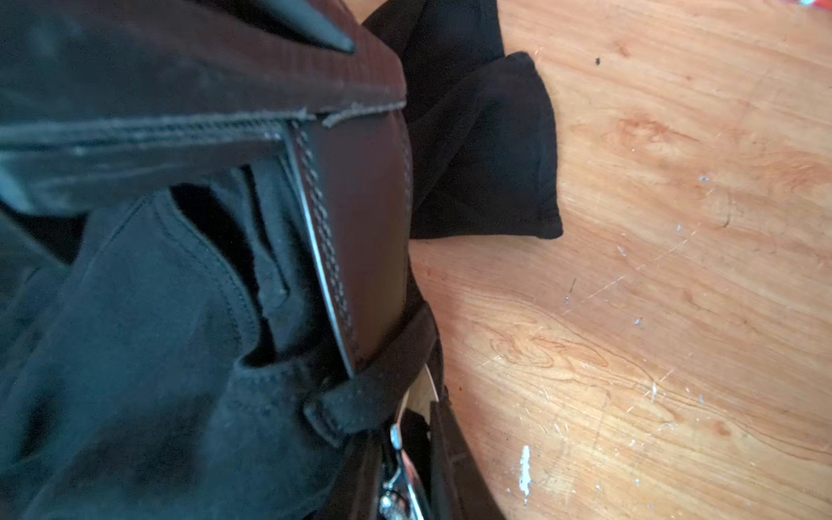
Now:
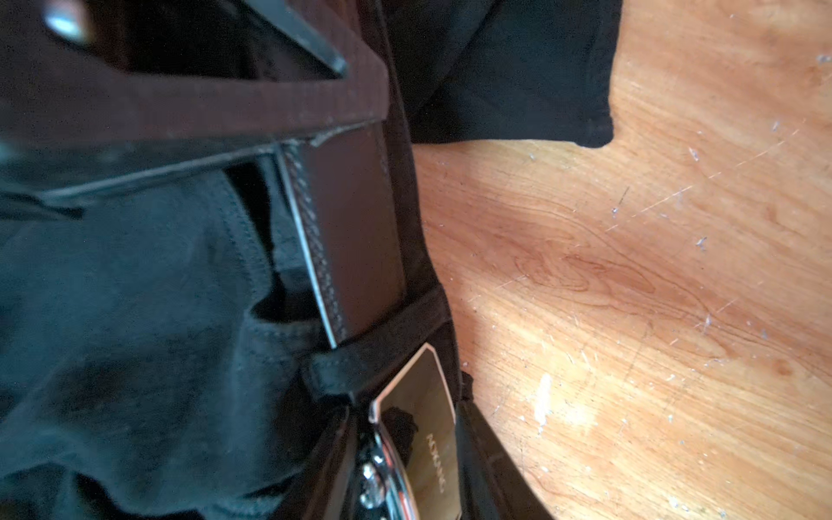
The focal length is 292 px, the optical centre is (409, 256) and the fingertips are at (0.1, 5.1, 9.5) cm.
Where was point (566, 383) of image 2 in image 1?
[543, 453]
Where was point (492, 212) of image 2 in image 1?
[468, 302]
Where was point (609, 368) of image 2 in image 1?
[579, 437]
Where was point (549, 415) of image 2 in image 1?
[532, 486]
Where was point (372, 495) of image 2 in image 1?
out of view
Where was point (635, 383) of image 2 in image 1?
[602, 450]
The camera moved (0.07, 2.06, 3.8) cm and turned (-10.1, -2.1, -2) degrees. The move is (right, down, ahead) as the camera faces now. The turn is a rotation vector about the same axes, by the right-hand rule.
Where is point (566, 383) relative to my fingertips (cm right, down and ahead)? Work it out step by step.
Same point in image 1: (543, 453)
Lens distortion: small, but non-square pixels can throw off triangulation
Estimated depth ≈ 17.6 cm
Right of the camera ≈ 9.5 cm
Down from the camera ≈ 7.2 cm
From the fingertips = (right, down, depth) - fingertips = (9.5, 7.2, 17.6) - (0.1, 5.1, 9.5) = (9.4, 2.1, 8.1) cm
If I closed now, would that point be between the fingertips? no
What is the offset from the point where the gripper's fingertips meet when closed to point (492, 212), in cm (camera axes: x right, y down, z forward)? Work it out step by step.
Same point in image 1: (468, 302)
Lens distortion: small, but non-square pixels can throw off triangulation
Estimated depth ≈ 18.0 cm
Right of the camera ≈ 5.1 cm
Down from the camera ≈ -2.5 cm
From the fingertips = (right, down, depth) - fingertips = (5.1, -2.5, 18.0) - (0.1, 5.1, 9.5) = (5.0, -7.6, 8.5) cm
If I closed now, would that point be between the fingertips? no
